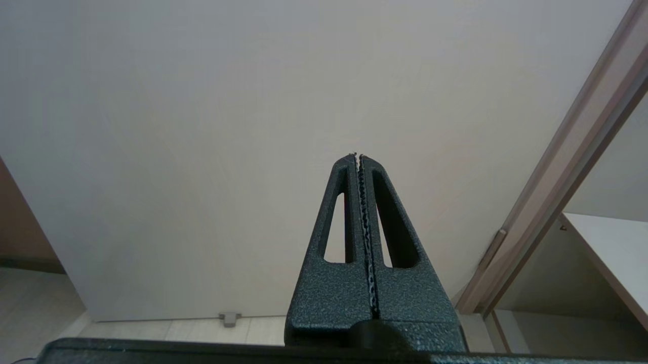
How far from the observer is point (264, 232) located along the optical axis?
648 mm

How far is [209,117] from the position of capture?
493 millimetres

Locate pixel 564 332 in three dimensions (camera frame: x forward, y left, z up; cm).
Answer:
(75.3, -58.2, -35.7)

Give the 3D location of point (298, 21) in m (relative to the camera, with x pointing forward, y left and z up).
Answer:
(0.418, 0.031, 0.213)

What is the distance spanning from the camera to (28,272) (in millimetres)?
882

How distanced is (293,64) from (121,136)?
30.2 centimetres

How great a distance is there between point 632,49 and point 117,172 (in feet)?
2.670

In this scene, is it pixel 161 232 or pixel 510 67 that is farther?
pixel 161 232

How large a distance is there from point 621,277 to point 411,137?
397mm

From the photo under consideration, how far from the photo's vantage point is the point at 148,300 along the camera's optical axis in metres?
0.758

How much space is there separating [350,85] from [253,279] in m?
0.491

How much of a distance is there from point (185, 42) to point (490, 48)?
42.3 cm

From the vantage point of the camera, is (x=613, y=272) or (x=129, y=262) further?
(x=129, y=262)

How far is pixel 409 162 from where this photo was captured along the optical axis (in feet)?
1.842

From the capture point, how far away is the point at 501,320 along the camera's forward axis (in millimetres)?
779

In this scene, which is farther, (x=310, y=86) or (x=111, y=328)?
(x=111, y=328)

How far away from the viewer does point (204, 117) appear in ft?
1.617

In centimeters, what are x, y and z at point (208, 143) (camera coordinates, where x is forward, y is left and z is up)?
(52.1, 18.5, 6.5)

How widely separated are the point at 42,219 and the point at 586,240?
97.9 centimetres

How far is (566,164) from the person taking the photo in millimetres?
555

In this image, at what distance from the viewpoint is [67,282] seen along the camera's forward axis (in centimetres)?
86.5
